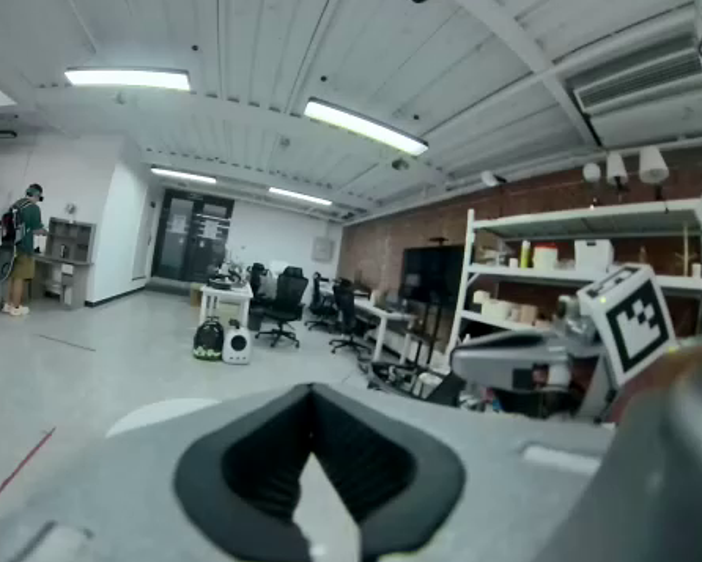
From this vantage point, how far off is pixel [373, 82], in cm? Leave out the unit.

169.3

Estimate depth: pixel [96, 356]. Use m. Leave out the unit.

1.348

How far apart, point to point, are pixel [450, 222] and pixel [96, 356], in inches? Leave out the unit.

173.9

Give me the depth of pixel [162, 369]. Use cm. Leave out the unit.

167.7

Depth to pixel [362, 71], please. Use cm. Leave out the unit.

156.9

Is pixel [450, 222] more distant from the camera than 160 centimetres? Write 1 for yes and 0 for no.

1

